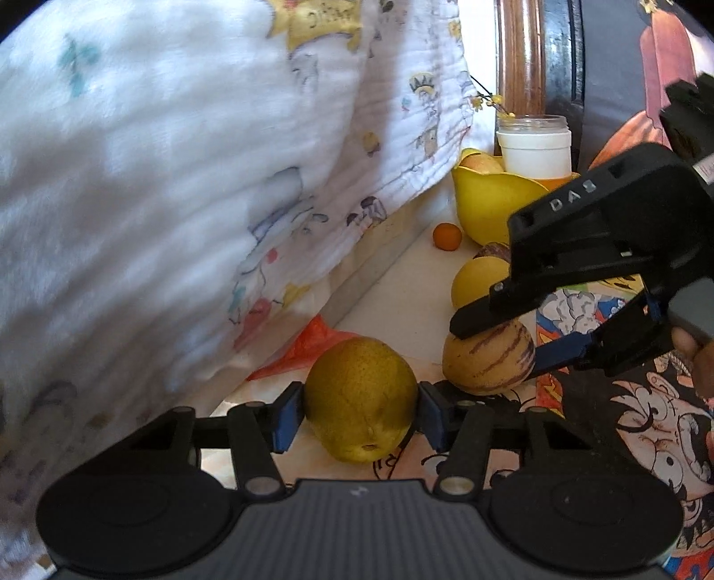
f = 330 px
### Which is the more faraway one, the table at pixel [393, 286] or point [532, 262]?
the table at pixel [393, 286]

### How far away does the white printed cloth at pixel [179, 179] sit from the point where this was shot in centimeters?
5.4 centimetres

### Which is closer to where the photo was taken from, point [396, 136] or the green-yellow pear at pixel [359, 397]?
the green-yellow pear at pixel [359, 397]

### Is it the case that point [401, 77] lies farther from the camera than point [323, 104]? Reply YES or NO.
YES

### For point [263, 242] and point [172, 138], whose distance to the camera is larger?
point [263, 242]

